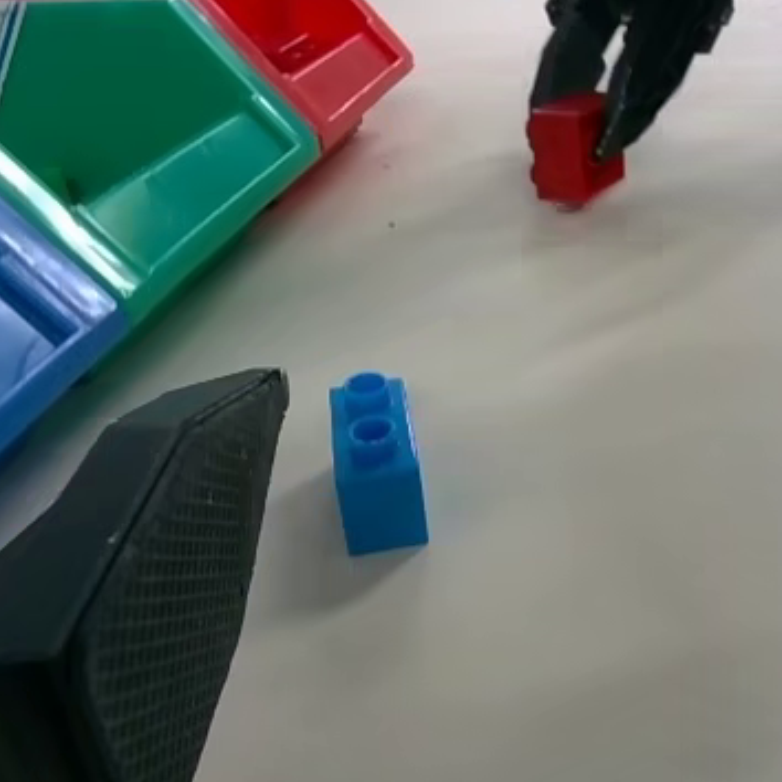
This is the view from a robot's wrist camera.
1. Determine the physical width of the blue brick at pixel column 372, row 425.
0.6 in
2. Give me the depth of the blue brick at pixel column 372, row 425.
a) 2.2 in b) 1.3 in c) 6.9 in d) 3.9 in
c
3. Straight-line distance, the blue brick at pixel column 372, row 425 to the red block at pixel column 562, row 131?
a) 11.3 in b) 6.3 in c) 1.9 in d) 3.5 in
b
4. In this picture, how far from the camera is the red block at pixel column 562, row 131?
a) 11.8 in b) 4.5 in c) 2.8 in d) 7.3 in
a
